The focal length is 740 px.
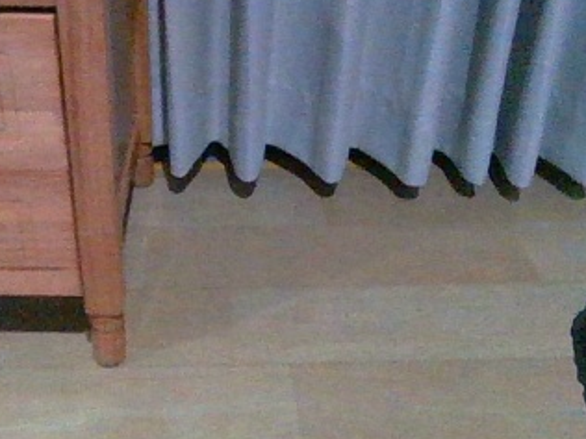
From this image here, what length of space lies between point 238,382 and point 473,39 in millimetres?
506

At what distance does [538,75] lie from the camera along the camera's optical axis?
941 mm

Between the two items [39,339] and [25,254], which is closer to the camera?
[25,254]

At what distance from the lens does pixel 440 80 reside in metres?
0.93

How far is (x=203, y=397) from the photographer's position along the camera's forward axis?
791mm

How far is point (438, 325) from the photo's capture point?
91.7 centimetres

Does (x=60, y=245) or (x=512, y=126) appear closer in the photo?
(x=60, y=245)

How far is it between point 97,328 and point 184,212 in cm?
35.5

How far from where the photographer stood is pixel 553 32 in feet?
2.98

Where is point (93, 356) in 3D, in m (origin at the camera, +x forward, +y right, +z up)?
(0.822, -0.224, -0.154)

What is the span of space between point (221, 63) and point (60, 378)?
17.18 inches

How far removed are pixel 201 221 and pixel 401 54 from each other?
361mm

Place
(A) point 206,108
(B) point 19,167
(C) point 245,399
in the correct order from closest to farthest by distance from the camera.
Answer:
1. (B) point 19,167
2. (C) point 245,399
3. (A) point 206,108

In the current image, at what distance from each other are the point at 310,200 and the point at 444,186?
0.697 ft

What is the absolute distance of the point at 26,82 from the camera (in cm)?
58.2

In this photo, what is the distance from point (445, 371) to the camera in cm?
85.3

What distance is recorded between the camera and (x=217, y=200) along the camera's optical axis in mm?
1096

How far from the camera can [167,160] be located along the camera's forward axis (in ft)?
3.68

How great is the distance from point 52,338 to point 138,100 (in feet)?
1.06

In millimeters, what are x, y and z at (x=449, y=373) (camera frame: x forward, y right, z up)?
(851, 169, -168)

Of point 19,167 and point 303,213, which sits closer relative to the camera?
point 19,167

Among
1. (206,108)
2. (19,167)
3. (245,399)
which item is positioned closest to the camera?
(19,167)

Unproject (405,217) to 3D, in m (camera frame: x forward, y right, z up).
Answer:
(1.090, 0.158, 0.004)
